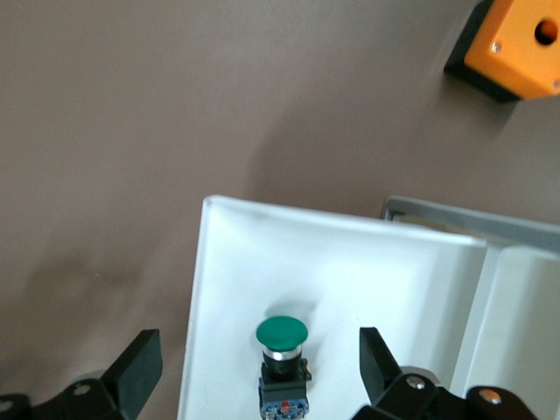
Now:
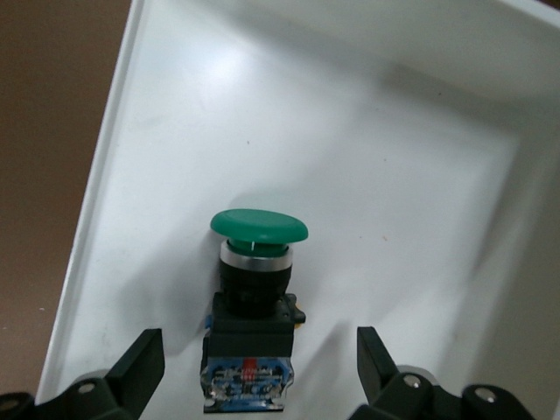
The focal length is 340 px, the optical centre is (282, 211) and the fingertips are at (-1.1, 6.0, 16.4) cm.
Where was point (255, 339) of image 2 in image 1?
[286, 392]
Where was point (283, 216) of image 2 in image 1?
[295, 324]
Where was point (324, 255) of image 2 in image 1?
[321, 334]
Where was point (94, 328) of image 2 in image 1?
[199, 388]
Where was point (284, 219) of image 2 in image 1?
[294, 329]
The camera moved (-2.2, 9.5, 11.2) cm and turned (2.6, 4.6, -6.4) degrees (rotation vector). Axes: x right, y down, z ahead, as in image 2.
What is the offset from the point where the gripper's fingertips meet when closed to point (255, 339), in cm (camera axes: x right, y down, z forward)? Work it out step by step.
Same point in image 1: (286, 392)
Lens distortion: small
With the camera's turn undone = (286, 392) rotated by (-2.6, -4.6, 6.4) degrees = (237, 411)
Shift in y = 411 − 339 = 72 px
Pixels from centre = 411 − 211 = 200 px
Depth = (focal length × move down − pixels from centre × move ahead) / shift = (340 × 9.5 − 200 × 11.2) / 72 = (3230 − 2240) / 72 = 990 / 72 = 13.8 cm
Right of the camera = (x − centre x) × depth / focal length = (255 − 282) × 13.8 / 340 = -1.1 cm
Down from the camera = (y − centre y) × depth / focal length = (339 − 211) × 13.8 / 340 = 5.2 cm
From the fingertips = (right, down, depth) − fingertips = (-1.1, 5.2, 13.8) − (-1.1, 6.0, 16.4) = (0.0, -0.8, -2.6) cm
Between the fingers? maybe
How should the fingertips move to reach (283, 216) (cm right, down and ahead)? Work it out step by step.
Same point in image 1: (295, 324)
Lens distortion: small
With the camera's turn undone = (295, 324) rotated by (-2.6, -4.6, 6.4) degrees = (254, 341)
Shift in y = 341 − 216 = 125 px
Pixels from centre = 341 − 211 = 130 px
Depth = (focal length × move down − pixels from centre × move ahead) / shift = (340 × 9.5 − 130 × 11.2) / 125 = (3230 − 1456) / 125 = 1774 / 125 = 14.2 cm
Right of the camera = (x − centre x) × depth / focal length = (283 − 282) × 14.2 / 340 = 0.0 cm
Down from the camera = (y − centre y) × depth / focal length = (216 − 211) × 14.2 / 340 = 0.2 cm
From the fingertips = (right, down, depth) − fingertips = (0.0, 0.2, 14.2) − (-1.1, 6.0, 16.4) = (1.1, -5.8, -2.2) cm
Between the fingers? no
